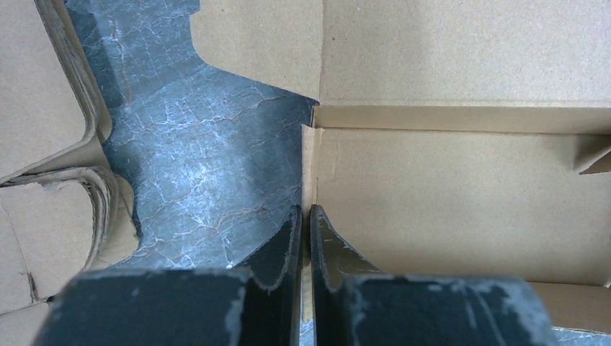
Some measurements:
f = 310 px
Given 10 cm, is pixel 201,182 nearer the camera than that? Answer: Nope
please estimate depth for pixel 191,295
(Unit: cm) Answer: The depth is 3.3 cm.
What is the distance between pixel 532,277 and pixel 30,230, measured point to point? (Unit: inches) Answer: They're about 10.5 in apart.
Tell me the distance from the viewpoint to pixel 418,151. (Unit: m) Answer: Roughly 0.179 m from the viewpoint.
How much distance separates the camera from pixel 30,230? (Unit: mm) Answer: Roughly 144 mm.
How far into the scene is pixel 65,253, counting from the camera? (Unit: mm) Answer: 142 mm or so.
